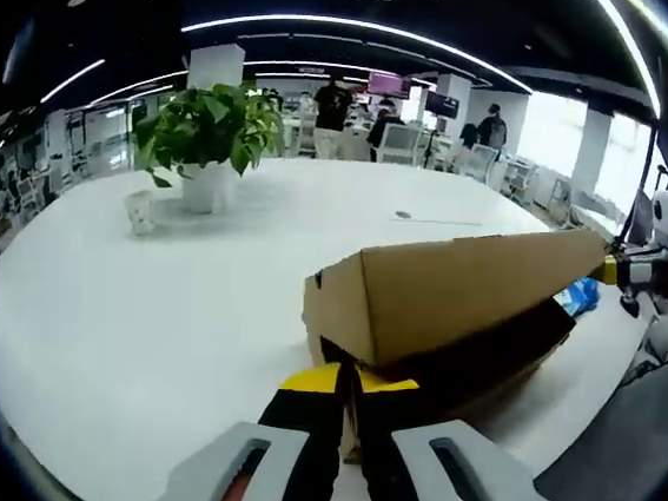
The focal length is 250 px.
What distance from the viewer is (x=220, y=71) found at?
389.5 cm

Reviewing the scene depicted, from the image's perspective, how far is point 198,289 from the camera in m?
0.325

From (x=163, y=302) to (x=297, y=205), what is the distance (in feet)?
1.276

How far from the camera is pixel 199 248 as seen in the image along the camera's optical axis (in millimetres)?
415

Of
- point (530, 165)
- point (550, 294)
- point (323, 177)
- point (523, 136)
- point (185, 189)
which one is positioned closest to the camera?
point (550, 294)

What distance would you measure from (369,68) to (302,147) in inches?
177.07

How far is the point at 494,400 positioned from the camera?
0.658ft

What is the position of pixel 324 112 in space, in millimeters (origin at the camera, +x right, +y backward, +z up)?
(-129, -2533, 1569)

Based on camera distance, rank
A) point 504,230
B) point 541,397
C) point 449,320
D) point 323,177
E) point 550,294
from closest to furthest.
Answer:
point 449,320, point 550,294, point 541,397, point 504,230, point 323,177

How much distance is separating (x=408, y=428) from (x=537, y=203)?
5433 millimetres

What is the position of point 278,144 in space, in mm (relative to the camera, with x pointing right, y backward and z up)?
(-140, -568, 262)

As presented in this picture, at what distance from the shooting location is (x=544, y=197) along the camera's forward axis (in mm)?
3453

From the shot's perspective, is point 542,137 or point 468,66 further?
point 468,66

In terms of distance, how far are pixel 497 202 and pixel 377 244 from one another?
73.0 centimetres

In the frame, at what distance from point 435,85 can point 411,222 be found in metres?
7.069

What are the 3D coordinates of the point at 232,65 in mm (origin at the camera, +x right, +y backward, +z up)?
(-2257, -3929, 3957)

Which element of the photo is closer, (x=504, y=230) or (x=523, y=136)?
(x=504, y=230)

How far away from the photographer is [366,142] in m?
2.807

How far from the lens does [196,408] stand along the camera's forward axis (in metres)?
0.182

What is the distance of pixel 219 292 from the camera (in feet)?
1.068

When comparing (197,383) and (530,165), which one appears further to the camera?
(530,165)

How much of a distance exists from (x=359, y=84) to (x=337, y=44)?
160.3 cm

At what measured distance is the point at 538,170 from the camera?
353.9cm
